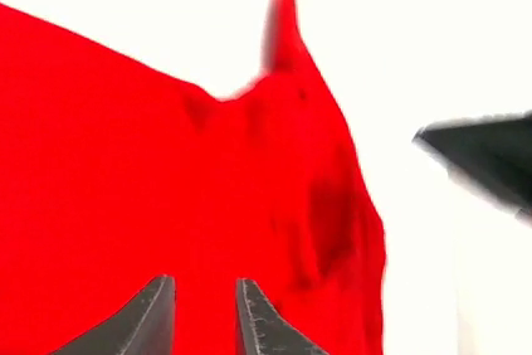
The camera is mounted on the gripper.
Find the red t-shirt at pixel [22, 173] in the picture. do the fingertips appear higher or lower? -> lower
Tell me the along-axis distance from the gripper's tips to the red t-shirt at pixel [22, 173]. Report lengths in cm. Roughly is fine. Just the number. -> 8
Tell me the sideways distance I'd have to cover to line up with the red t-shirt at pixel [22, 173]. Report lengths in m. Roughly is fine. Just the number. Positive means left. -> +0.09
